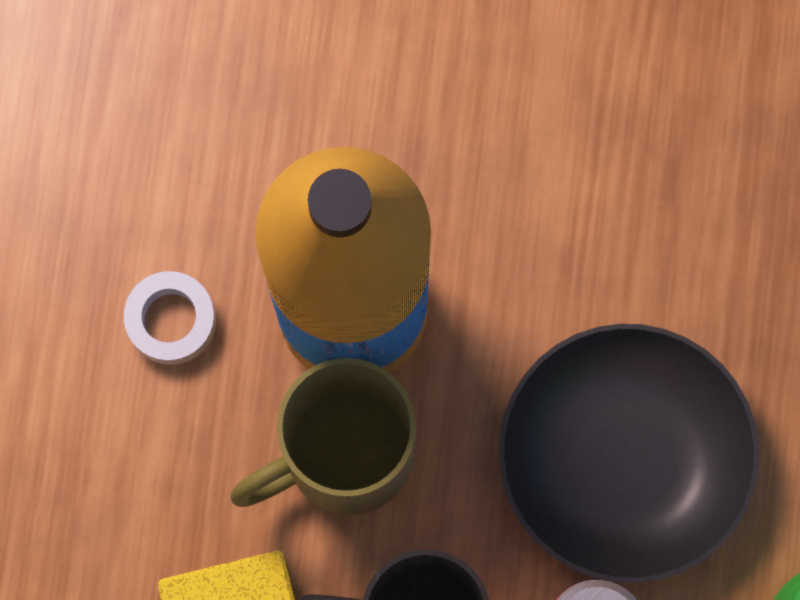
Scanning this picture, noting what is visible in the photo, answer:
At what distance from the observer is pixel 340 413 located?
1484mm

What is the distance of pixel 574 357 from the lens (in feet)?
4.831

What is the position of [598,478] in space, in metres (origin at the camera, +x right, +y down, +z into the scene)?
(0.116, 0.104, 1.477)

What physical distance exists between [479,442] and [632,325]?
4.47 inches

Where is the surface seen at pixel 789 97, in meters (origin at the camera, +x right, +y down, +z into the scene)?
(0.234, -0.122, 1.520)

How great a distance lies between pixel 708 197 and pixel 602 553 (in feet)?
0.734

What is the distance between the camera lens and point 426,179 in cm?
151.2

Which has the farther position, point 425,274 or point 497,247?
point 497,247

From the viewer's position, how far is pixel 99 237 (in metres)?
1.506

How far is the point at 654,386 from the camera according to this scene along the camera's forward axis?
1.484 meters

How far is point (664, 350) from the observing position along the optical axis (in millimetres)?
1472

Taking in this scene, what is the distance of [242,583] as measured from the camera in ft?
4.716

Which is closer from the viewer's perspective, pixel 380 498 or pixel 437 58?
pixel 380 498

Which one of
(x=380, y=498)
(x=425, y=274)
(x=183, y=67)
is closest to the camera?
(x=425, y=274)

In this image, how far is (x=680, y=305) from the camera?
59.00 inches

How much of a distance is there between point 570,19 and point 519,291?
6.68 inches

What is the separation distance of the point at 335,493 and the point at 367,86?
28.1 centimetres
